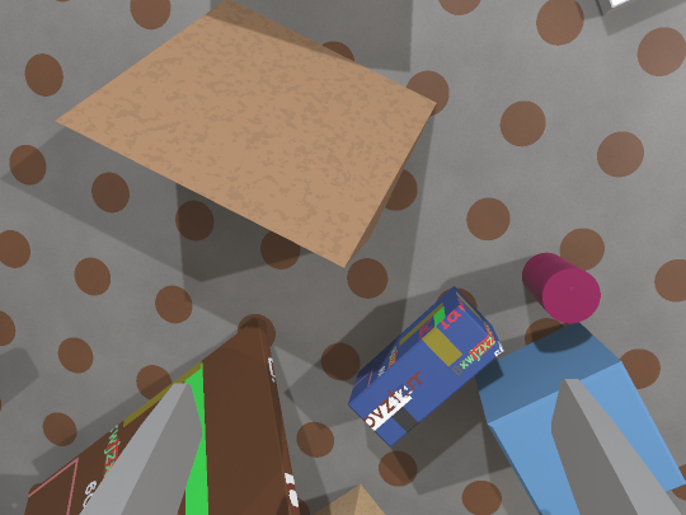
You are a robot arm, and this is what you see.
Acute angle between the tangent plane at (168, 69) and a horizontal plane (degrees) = 48°
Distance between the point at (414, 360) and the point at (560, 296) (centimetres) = 6 centimetres
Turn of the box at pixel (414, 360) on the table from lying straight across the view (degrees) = 45°
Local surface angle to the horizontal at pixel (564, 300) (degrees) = 0°
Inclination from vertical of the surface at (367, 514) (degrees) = 0°
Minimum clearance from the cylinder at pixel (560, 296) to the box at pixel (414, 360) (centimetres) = 2 centimetres
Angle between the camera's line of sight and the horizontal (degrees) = 77°
